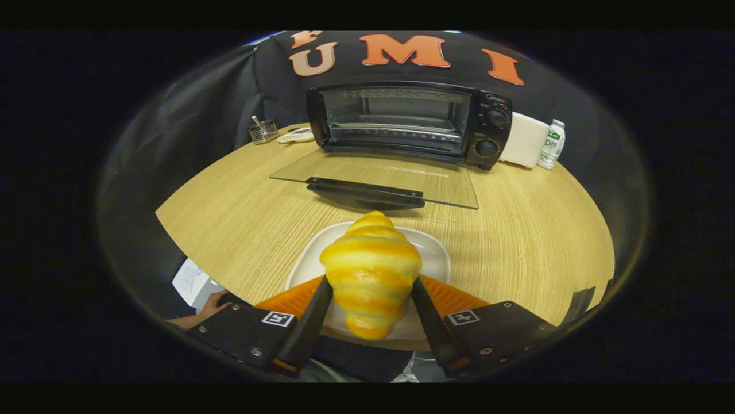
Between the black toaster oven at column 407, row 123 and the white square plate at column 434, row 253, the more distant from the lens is the black toaster oven.
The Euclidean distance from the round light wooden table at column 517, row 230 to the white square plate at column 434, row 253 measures 13.9 centimetres.
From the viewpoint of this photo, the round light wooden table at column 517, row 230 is 20.4 centimetres away.
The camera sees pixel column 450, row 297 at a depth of 9.7 centimetres.
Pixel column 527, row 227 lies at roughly 20.3 centimetres from the camera.
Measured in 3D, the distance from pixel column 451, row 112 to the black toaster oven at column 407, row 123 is 14.4 centimetres.
